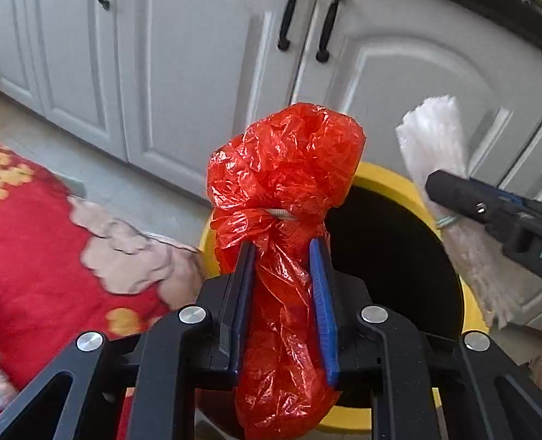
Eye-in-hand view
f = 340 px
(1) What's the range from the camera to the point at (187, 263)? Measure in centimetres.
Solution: 19.6
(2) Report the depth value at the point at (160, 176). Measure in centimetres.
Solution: 82.0
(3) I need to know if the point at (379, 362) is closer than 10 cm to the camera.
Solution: Yes.
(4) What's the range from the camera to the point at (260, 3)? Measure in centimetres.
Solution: 42.1
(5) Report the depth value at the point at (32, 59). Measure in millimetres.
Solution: 710
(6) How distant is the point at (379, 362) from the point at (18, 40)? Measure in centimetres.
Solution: 112.3
